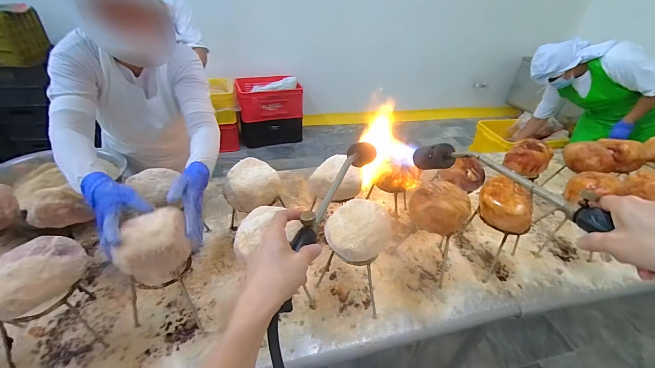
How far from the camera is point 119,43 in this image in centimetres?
80.2

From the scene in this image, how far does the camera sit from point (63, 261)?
0.53 m

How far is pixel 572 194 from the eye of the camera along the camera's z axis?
0.78 metres

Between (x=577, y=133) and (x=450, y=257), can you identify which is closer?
(x=450, y=257)

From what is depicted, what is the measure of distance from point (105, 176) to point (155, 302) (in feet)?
1.00

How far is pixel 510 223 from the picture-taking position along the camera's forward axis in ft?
2.25

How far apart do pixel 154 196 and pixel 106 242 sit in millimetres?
160

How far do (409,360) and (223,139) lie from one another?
2.21 m

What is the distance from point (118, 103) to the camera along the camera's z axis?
2.855 feet

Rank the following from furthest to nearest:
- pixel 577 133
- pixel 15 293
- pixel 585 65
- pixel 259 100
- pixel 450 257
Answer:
1. pixel 259 100
2. pixel 577 133
3. pixel 585 65
4. pixel 450 257
5. pixel 15 293

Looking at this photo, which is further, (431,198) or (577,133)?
(577,133)

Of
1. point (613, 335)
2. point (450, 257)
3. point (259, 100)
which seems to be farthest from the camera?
point (259, 100)

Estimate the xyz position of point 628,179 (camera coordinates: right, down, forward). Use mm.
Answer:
(827, -12, 814)

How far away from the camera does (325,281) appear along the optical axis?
75.7 centimetres

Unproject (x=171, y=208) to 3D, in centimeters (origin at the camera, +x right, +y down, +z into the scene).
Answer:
(-29.7, 4.7, 59.4)

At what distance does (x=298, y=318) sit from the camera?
68.5 cm

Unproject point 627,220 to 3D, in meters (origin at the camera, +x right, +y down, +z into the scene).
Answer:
(0.277, 0.033, 0.275)

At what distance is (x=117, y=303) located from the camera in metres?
0.72

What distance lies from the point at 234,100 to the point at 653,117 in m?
2.97

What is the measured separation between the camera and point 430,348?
132.2cm

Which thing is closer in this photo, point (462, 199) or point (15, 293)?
point (15, 293)

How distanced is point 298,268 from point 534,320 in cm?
162.0

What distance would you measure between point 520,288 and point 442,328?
9.83 inches
